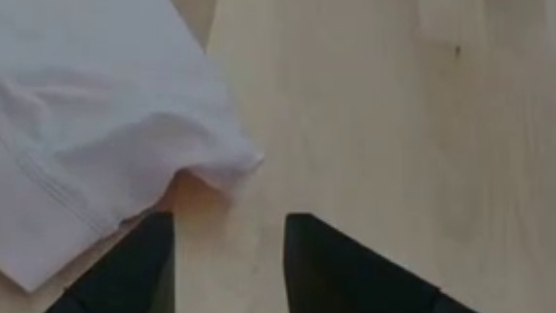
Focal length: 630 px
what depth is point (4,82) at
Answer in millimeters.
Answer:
294
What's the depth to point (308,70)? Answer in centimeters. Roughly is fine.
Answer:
37
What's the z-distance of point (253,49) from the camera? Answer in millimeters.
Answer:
370
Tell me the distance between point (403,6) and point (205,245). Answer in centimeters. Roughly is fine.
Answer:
22
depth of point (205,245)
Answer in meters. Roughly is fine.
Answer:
0.29
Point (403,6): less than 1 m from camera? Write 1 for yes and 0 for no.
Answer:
1
